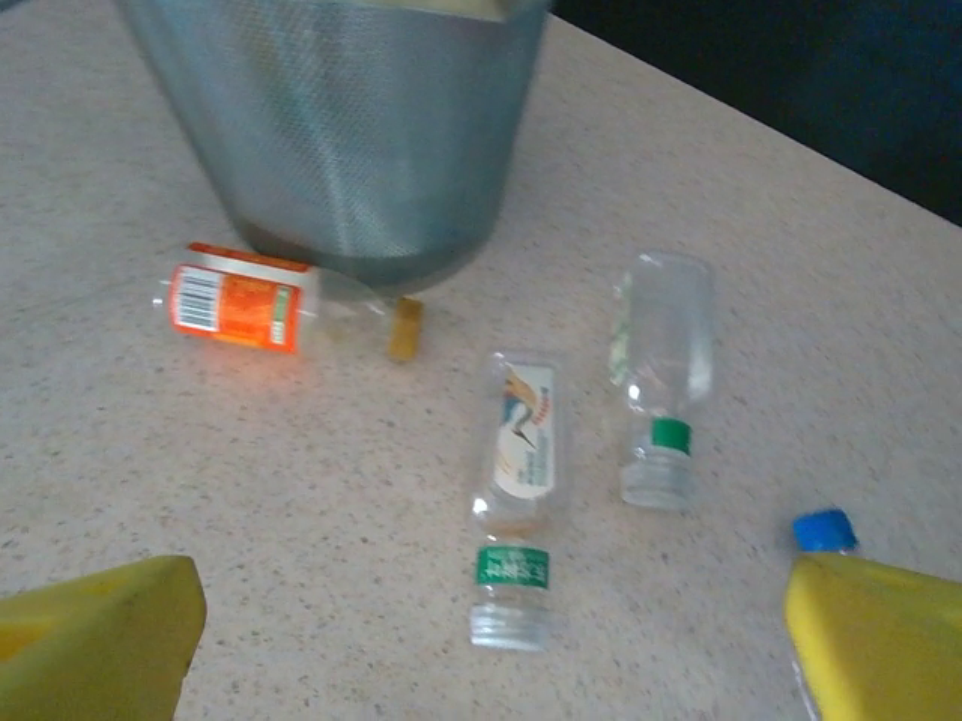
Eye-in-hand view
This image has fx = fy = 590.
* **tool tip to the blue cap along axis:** 8 inches
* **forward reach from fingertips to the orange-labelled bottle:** 10 inches
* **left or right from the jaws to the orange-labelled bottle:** Left
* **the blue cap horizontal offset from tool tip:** 8 inches right
